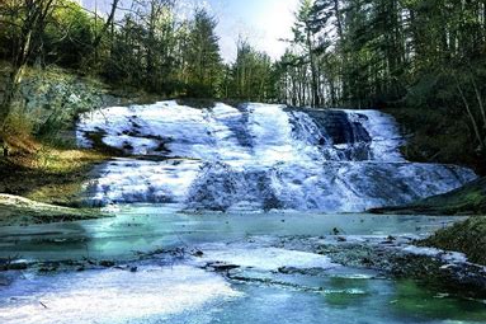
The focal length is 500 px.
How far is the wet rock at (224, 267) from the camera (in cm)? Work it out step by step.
Edges: (204, 265), (238, 268)
Actual size: about 30.8 cm
Size in the image = sqrt((238 - 204)^2 + (268 - 265)^2) = 34 px
Distance from the camera = focal length * actual size / size in the image = 500 * 30.8 / 34 = 452.9 cm
